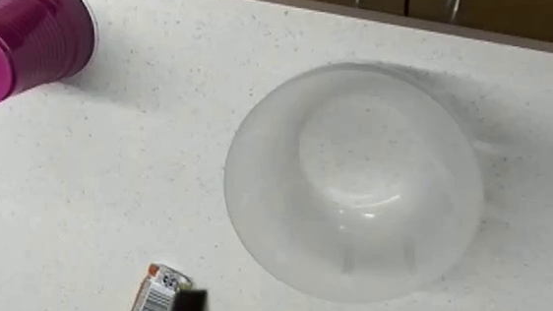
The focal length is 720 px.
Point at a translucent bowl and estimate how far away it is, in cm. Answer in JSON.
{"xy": [355, 191], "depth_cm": 64.6}
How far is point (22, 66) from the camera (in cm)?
52.9
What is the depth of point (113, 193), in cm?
69.3
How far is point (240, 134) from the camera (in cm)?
54.3
